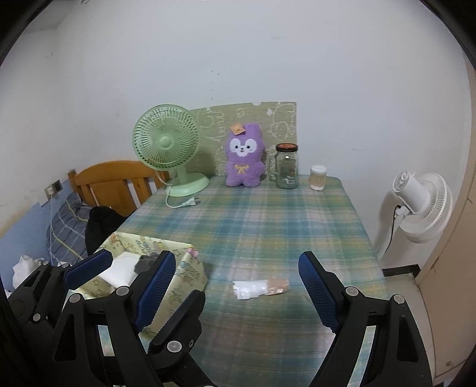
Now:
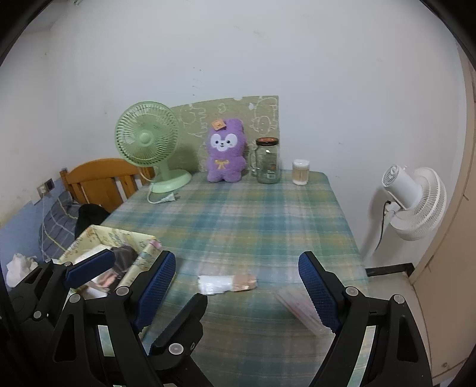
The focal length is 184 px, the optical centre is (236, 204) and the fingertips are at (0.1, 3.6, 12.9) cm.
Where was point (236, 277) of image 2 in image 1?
[269, 281]
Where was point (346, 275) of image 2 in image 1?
[367, 276]
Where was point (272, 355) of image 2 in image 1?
[307, 352]
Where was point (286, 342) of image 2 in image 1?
[319, 339]
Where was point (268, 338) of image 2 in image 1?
[302, 336]
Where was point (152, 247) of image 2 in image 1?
[189, 256]
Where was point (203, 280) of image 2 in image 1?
[238, 285]
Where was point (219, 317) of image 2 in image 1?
[255, 320]
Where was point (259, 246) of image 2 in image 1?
[286, 250]
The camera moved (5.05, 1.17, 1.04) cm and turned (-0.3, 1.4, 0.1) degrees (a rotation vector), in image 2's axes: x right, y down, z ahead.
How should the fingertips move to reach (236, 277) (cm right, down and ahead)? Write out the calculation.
Match in image 1: (269, 281)
Lens distortion: too large to triangulate
Estimated depth ≈ 28.2 cm
Right of the camera ≈ -0.1 cm
Down from the camera ≈ 11.8 cm
Offset = (right, down, depth) − fingertips = (-0.1, 11.8, 28.2) − (0.1, 3.6, 12.9) = (-0.2, 8.2, 15.3) cm
Between the fingers? no
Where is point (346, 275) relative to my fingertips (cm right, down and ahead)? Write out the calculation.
Match in image 1: (367, 276)
Lens distortion: too large to triangulate
Estimated depth ≈ 26.7 cm
Right of the camera ≈ 19.5 cm
Down from the camera ≈ 12.6 cm
Offset = (right, down, depth) − fingertips = (19.5, 12.6, 26.7) − (0.1, 3.6, 12.9) = (19.4, 9.0, 13.8) cm
Between the fingers? no
